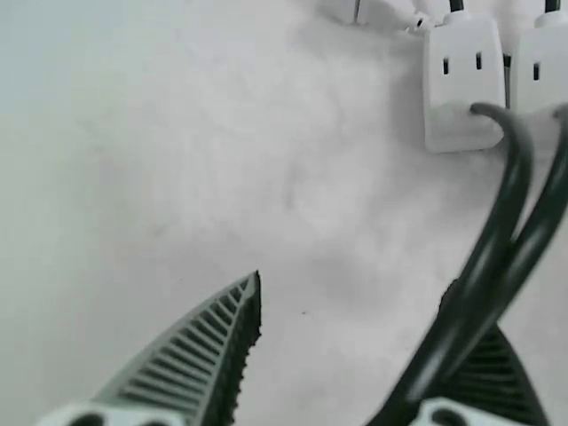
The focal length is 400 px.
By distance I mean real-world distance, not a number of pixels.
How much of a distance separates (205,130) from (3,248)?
4.92 inches

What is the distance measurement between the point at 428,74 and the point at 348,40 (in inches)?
1.90

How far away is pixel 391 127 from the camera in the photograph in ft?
0.59

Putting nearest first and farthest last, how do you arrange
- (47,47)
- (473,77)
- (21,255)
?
(473,77), (21,255), (47,47)

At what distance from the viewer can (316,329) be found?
0.17 metres

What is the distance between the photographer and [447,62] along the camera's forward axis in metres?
0.16

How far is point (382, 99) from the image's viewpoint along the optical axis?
0.18m

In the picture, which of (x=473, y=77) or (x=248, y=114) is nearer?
(x=473, y=77)

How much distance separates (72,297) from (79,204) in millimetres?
47

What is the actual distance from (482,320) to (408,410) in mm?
27

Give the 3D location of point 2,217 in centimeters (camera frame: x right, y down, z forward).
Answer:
(-15.1, 0.2, 21.5)

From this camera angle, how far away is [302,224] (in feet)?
0.59

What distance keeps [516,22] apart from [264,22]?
0.12 m

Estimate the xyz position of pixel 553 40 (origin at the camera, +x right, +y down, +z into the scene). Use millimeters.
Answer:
(104, -67, 154)

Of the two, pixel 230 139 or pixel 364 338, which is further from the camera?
pixel 230 139

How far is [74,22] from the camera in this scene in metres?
0.23

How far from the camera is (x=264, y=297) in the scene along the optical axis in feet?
0.59

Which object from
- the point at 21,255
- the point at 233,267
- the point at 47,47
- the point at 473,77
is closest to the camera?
the point at 473,77

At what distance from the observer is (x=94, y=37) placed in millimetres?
224

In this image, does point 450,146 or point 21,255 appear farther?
point 21,255

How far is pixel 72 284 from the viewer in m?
0.20

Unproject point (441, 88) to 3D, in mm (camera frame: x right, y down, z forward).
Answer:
(62, -50, 160)

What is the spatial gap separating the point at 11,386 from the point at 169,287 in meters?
0.10
